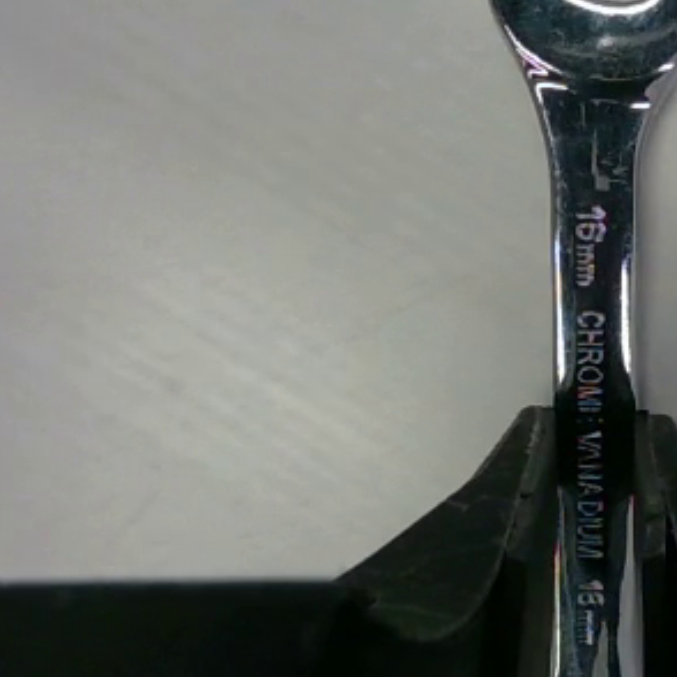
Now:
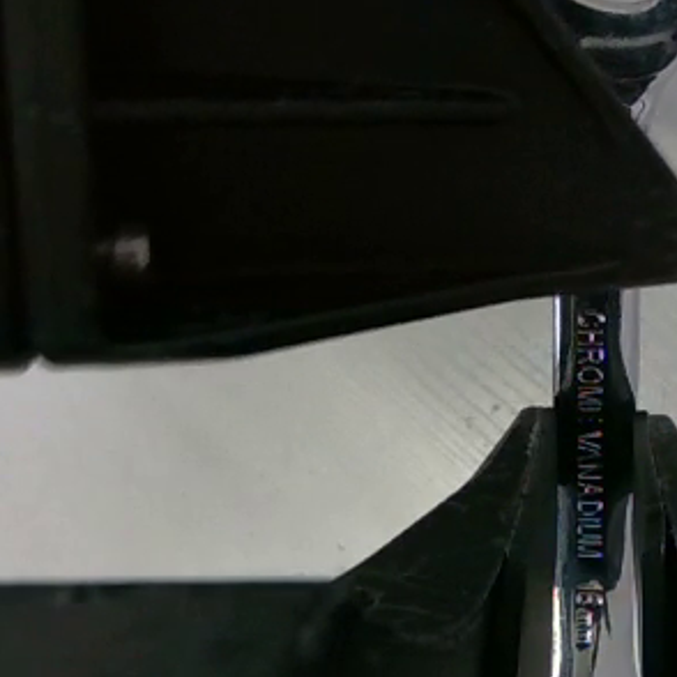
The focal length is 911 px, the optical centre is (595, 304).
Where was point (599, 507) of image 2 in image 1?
moved
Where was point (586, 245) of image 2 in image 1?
moved
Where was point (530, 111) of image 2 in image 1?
moved
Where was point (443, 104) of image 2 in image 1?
moved
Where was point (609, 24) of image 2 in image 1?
moved
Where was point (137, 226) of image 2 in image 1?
moved
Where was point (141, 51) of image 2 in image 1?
out of view
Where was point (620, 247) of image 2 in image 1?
moved
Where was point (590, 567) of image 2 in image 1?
moved
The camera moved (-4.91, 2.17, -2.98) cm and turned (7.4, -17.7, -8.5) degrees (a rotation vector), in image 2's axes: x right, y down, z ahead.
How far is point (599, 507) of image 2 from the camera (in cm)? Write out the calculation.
Same point in image 1: it moved, so can't triangulate
Estimated depth: about 14.4 cm
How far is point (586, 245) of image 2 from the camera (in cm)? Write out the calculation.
Same point in image 1: it moved, so can't triangulate
Estimated depth: about 11.9 cm
